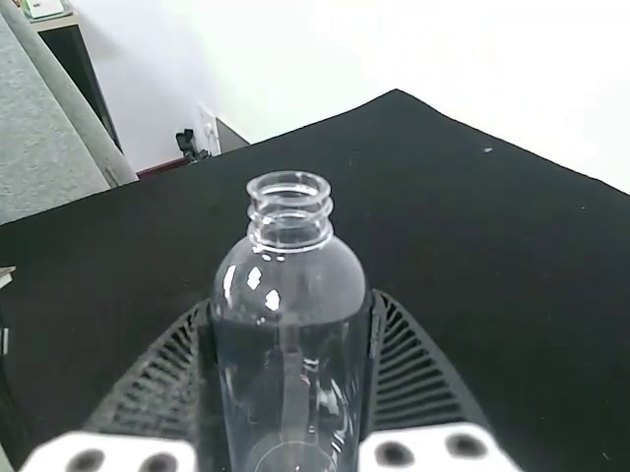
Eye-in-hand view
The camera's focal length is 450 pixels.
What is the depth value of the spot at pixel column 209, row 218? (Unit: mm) 391 millimetres
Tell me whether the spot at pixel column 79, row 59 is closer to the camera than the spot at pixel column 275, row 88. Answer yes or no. no
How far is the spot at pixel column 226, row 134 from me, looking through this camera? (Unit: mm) 1093 millimetres
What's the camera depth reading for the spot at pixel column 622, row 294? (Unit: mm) 281 millimetres
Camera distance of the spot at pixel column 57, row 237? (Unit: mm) 401 millimetres
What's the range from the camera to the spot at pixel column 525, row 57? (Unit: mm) 397 millimetres
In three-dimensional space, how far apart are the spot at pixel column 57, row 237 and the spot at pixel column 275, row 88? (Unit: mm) 516 millimetres
